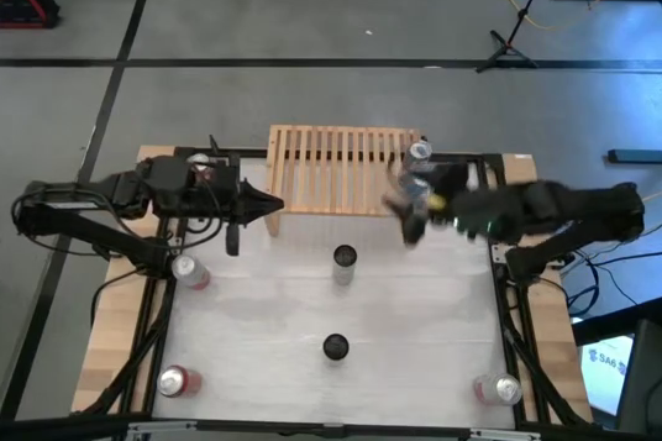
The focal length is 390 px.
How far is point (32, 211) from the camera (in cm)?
67.6
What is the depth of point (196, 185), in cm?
65.4
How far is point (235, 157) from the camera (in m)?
0.688
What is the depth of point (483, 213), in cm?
52.1
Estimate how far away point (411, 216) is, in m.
0.616
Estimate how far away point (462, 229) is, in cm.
62.4
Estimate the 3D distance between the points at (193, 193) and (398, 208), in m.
0.338
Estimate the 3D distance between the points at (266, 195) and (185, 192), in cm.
13.6
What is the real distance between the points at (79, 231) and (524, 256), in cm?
95.9
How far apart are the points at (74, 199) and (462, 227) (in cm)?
62.9
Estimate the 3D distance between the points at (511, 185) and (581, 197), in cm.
11.6
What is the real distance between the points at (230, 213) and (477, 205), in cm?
38.6
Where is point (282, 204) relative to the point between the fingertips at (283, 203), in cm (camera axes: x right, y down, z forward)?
-0.1, 0.2, -0.8
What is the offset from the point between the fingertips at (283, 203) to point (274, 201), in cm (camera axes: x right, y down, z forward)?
-1.4, -0.2, -1.1
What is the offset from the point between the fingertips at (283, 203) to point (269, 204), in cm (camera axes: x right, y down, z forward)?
-2.1, 0.3, -1.8
